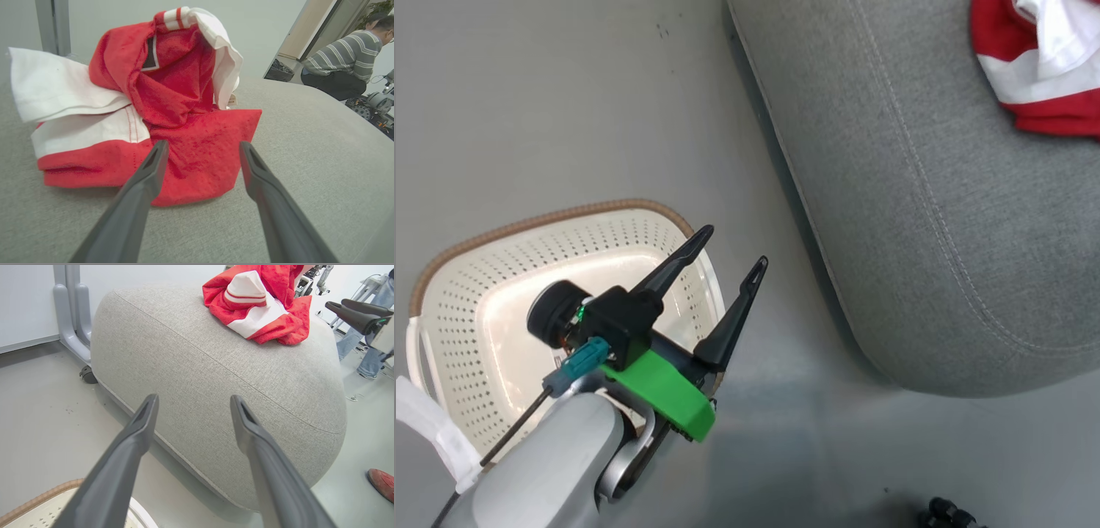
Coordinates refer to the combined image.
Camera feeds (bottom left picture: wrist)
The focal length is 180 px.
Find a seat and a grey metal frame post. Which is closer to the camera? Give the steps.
Seat: pixel (211, 356), depth ≈ 28.9 cm
Grey metal frame post: pixel (72, 320), depth ≈ 59.8 cm
Comparison: 28.9 < 59.8
Answer: seat
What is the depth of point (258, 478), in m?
0.069
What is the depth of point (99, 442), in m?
0.464
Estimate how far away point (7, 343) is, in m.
0.480
